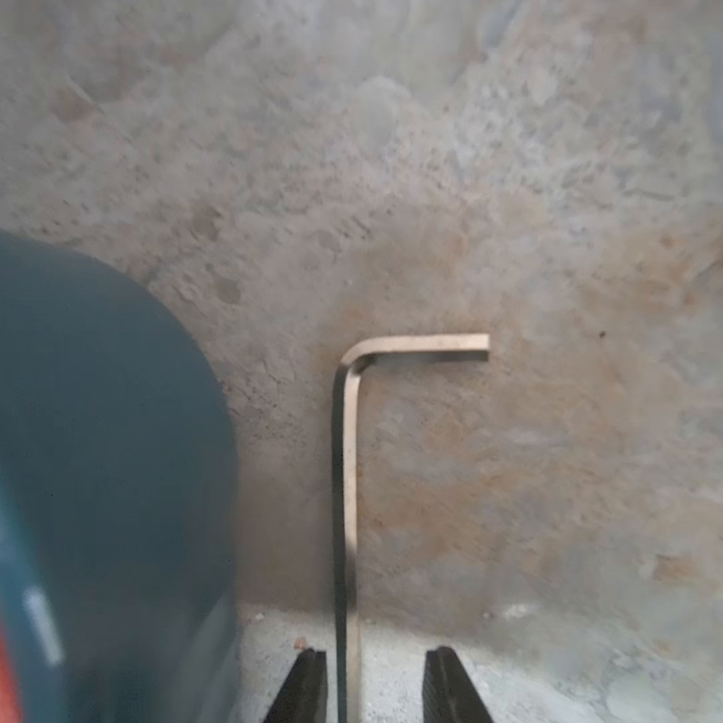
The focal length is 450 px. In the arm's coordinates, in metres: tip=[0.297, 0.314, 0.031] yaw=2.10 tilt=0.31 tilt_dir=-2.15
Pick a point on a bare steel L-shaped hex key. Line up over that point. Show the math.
Bare steel L-shaped hex key: pixel (345, 506)
Where the gripper would land: (387, 621)
Offset right in the image ≈ -0.010 m
Offset up in the image ≈ 0.027 m
Image right, in the arm's axes = (cos(yaw), sin(yaw)) = (cos(2.10), sin(2.10)) = (-0.505, 0.863)
Image up, in the arm's axes = (-sin(yaw), cos(yaw)) = (-0.863, -0.505)
Move = offset right * image right + offset up * image up = -0.010 * (-0.505, 0.863) + 0.027 * (-0.863, -0.505) = (-0.018, -0.022) m
New position = tip + move = (0.297, 0.314) + (-0.018, -0.022) = (0.279, 0.292) m
Length of the move = sqrt((-0.018)^2 + (-0.022)^2) = 0.028 m
Lined up before the move (within 0.02 m)? 0.028 >= 0.02, so no
